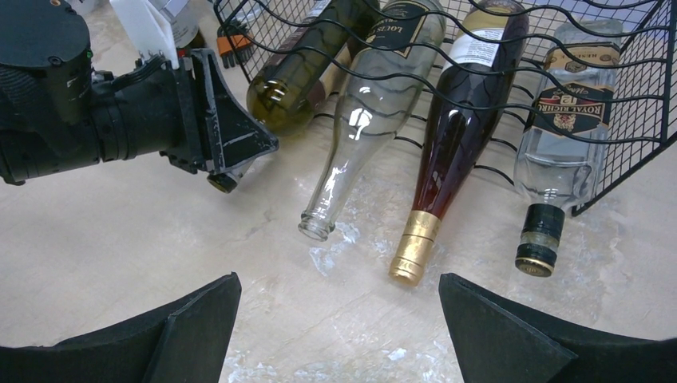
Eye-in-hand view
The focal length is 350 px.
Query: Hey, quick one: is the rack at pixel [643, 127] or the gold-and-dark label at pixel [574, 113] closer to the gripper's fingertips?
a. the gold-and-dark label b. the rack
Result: a
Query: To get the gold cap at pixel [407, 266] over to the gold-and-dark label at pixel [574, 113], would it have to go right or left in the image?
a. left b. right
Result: b
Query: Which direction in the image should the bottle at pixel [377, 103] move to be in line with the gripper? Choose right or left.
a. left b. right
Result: a
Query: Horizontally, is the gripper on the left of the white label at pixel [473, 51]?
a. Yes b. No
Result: a
